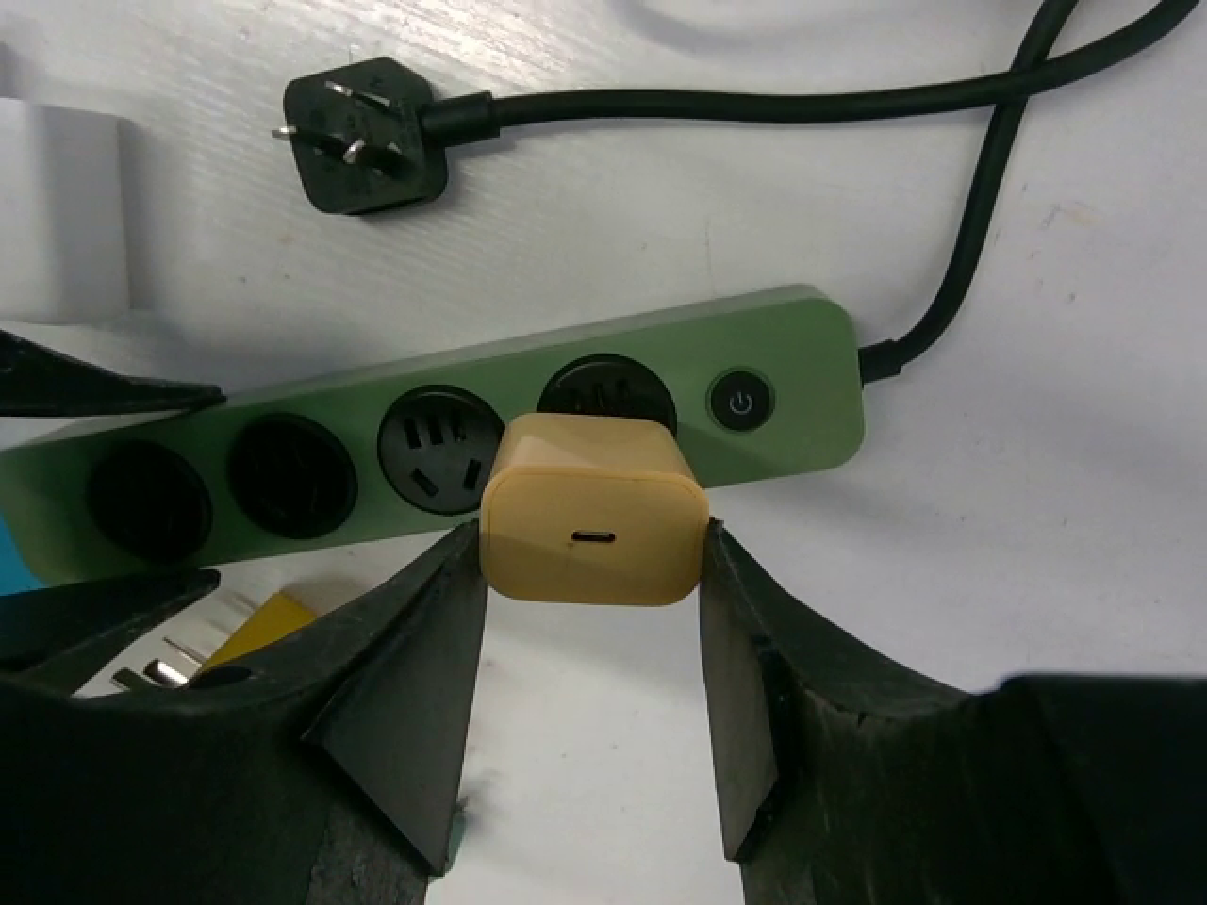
If we want the yellow cube adapter at pixel (593, 500) and the plug at pixel (366, 159) less likely to touch, which way should the plug at pixel (366, 159) be nudged sideways in the picture, right or left?
left

If a tracker's offset is estimated x minus true x (rightward positive), and it put the estimate on the plug at pixel (366, 159) when the truth was the yellow cube adapter at pixel (593, 500), is the offset negative or positive?
negative

If the photo were read like a map with north at the top, which of the plug at pixel (366, 159) or the power button at pixel (740, 396) would be further south?
the power button

If a gripper can open just wide enough to grasp the power button at pixel (740, 396), can it open wide enough to grasp the plug at pixel (366, 159)?
no

If the photo is trimmed a little at a time from the top, which of the plug at pixel (366, 159) or the power button at pixel (740, 396) gets cut off first?
the plug

